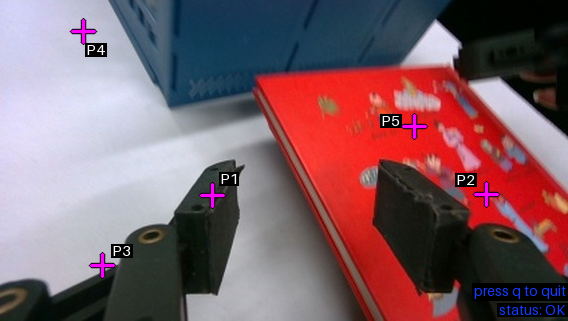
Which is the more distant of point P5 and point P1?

point P5

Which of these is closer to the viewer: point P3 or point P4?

point P3

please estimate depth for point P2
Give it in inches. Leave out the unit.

6.4

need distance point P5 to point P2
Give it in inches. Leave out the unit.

2.2

